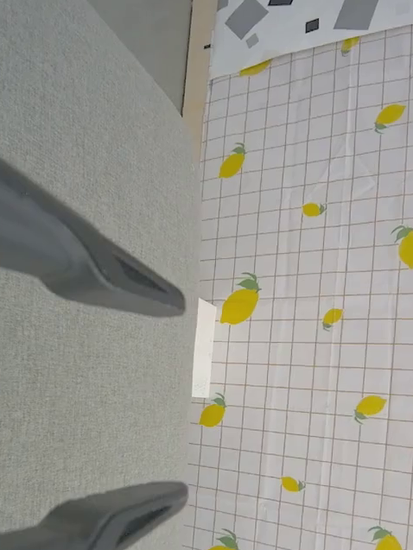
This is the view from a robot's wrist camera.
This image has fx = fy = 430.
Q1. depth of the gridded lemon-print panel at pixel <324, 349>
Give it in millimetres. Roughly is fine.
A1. roughly 862 millimeters

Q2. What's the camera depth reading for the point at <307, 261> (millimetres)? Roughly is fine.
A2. roughly 936 millimeters

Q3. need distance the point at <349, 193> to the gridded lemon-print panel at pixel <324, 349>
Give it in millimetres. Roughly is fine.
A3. roughly 324 millimeters

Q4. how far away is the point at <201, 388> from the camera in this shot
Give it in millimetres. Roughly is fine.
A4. roughly 930 millimeters

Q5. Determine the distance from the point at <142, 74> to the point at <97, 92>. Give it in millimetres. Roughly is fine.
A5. roughly 101 millimeters

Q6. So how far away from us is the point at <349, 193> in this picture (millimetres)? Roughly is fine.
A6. roughly 933 millimeters

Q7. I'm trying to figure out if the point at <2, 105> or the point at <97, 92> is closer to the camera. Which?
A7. the point at <2, 105>

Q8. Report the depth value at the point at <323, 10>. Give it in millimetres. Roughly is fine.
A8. roughly 1073 millimeters

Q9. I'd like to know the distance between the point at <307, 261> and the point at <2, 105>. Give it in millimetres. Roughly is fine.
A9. roughly 746 millimeters

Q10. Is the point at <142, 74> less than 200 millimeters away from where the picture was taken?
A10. no

